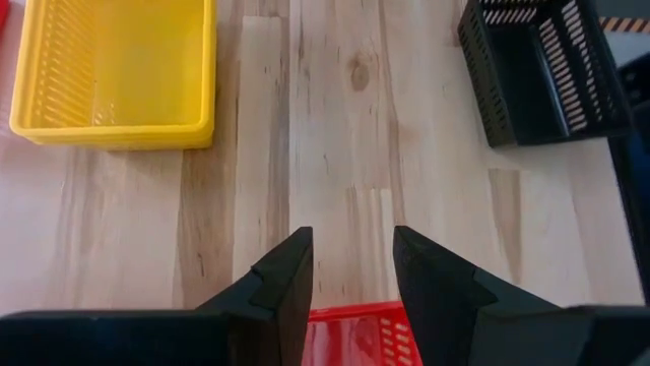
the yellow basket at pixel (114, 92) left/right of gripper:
left
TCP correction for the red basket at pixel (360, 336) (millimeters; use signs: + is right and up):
[+15, -141]
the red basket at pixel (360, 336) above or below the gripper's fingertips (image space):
below
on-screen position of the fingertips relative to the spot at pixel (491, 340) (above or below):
above
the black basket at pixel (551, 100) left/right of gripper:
right
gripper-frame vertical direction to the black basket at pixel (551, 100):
up
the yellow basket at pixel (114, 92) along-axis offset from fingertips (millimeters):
189
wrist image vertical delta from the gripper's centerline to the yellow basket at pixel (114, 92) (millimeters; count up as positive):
+36
